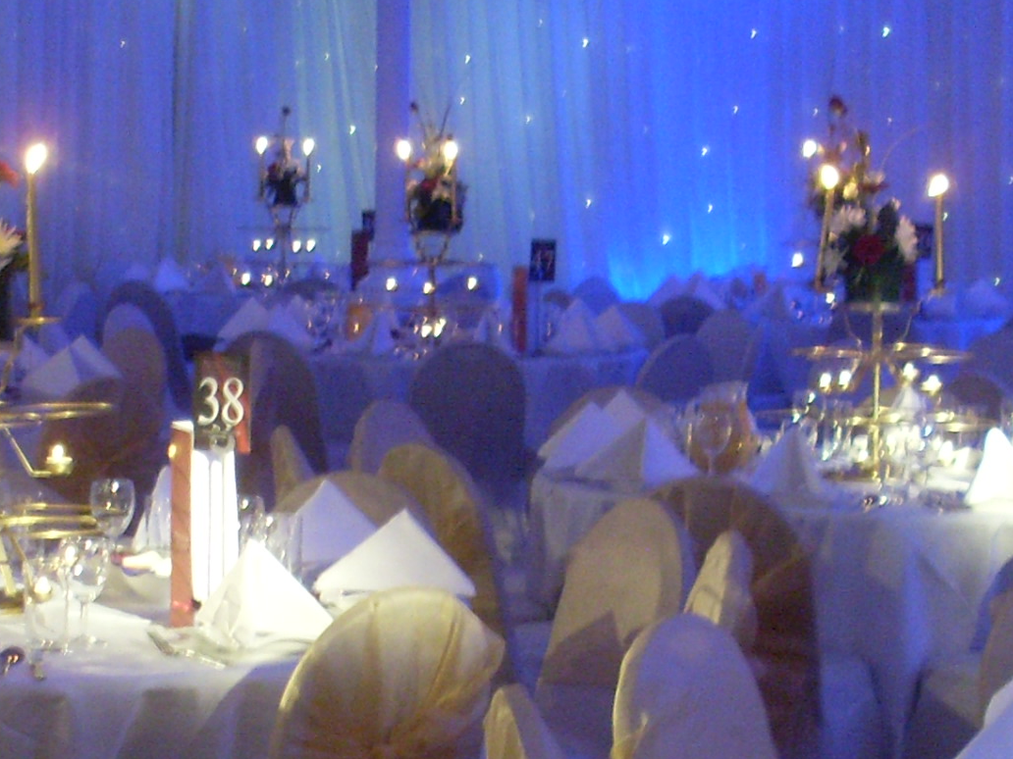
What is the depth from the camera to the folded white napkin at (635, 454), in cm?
778.4
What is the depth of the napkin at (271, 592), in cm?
537.4
